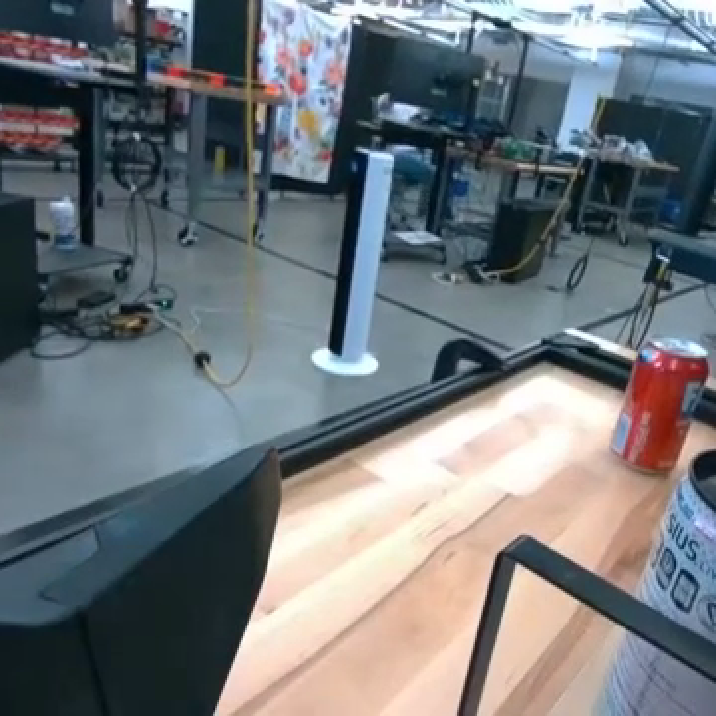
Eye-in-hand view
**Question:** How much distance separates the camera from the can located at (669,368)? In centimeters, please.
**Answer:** 58.3cm

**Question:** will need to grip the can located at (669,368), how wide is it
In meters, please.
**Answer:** 0.061m

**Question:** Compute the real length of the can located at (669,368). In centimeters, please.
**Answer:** 12.9cm

